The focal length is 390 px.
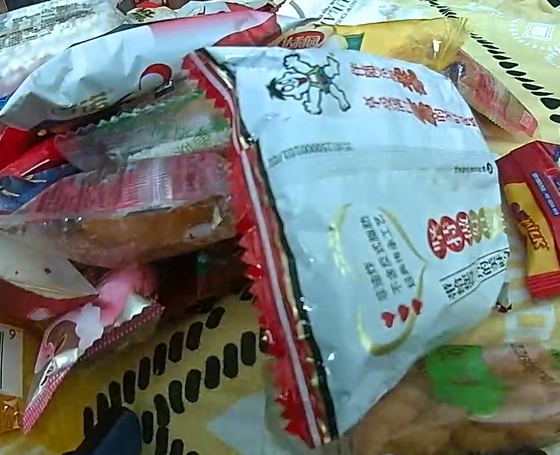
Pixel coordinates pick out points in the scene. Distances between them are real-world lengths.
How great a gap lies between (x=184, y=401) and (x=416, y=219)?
0.081 meters

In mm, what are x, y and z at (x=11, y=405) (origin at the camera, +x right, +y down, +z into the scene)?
(-93, 54, 98)

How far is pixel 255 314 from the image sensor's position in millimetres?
121

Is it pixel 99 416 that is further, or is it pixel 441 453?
pixel 99 416

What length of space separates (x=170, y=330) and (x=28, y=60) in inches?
6.33

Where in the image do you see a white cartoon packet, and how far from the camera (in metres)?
[370, 209], 0.077 metres

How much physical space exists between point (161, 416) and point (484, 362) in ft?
0.301

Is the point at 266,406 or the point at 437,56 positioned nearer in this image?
the point at 266,406

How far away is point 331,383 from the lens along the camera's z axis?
0.066 m

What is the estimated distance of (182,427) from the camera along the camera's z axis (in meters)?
0.096

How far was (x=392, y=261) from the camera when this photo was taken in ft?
0.250

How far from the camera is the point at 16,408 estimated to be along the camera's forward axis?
0.099 meters

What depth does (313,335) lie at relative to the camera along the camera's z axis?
67 millimetres

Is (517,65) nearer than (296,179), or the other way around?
(296,179)

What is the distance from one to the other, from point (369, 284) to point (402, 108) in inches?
1.86

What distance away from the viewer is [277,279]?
0.228ft

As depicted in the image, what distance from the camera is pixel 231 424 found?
95mm

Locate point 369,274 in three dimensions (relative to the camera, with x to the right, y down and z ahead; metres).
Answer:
(0.017, 0.009, 0.073)
